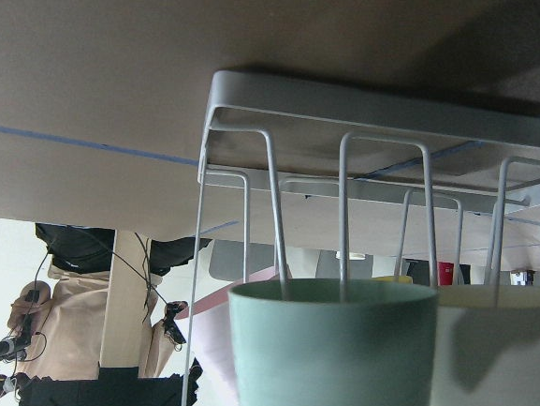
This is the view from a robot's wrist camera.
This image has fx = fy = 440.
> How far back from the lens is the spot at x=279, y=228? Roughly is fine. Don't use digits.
nineteen centimetres
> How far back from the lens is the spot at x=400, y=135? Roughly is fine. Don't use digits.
twenty-two centimetres
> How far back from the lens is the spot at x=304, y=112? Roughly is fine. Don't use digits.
seventeen centimetres
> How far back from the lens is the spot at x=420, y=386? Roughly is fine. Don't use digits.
thirteen centimetres
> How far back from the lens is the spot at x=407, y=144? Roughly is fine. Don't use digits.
twenty-three centimetres
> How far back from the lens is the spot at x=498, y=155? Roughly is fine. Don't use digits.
twenty-four centimetres
